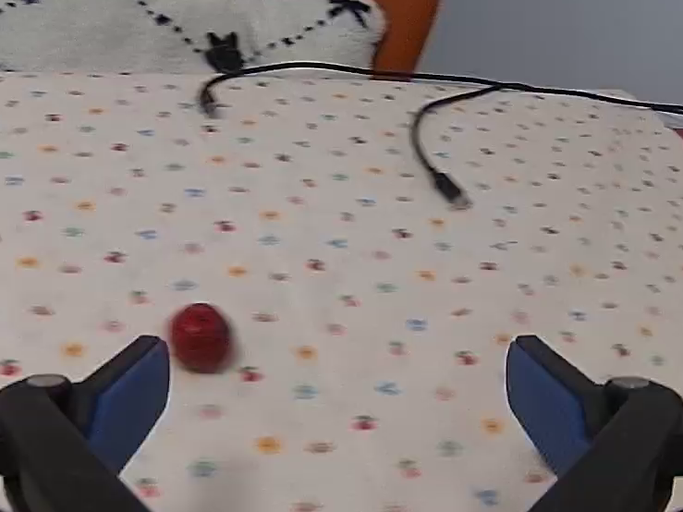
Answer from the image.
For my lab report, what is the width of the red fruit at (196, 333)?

About 0.022 m

